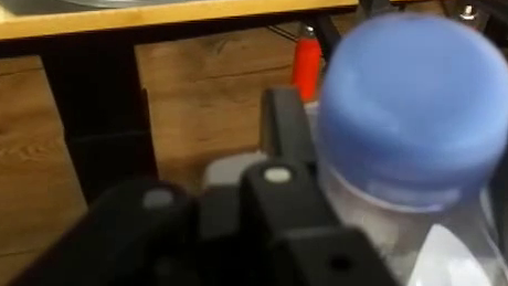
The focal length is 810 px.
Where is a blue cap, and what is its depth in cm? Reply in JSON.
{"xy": [419, 80], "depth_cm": 15.1}
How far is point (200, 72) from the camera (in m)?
1.593
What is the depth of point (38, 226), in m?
1.400
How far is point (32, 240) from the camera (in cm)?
138.7
